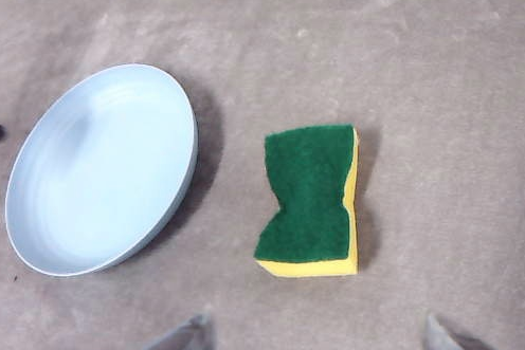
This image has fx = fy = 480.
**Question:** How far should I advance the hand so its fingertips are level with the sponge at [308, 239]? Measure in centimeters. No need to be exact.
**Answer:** 17 cm

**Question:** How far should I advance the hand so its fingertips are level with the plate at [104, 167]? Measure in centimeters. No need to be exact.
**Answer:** 31 cm

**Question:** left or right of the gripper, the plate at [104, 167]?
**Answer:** left

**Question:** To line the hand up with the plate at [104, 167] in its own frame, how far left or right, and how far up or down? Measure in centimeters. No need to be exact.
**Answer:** left 19 cm, down 3 cm

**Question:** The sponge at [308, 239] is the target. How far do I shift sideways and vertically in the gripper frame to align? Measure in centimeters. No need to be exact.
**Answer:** left 1 cm, down 4 cm

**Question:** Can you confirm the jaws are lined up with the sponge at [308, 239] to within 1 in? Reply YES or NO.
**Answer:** NO

